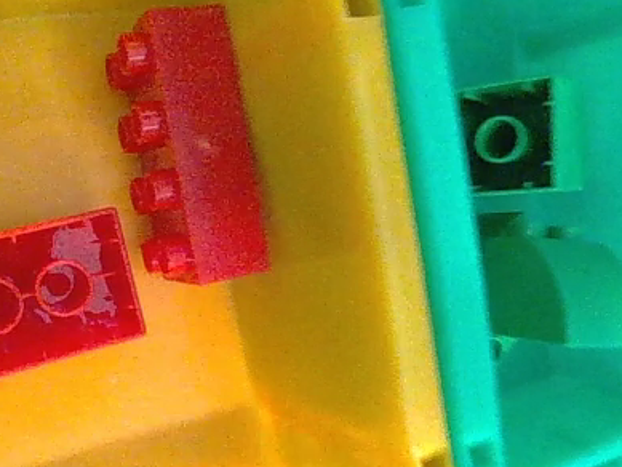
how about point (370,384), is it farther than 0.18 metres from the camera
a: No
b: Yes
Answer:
a: No
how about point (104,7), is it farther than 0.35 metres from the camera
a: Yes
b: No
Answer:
b: No
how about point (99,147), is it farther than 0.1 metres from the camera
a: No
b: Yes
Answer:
b: Yes
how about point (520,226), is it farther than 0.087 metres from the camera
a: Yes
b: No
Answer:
a: Yes
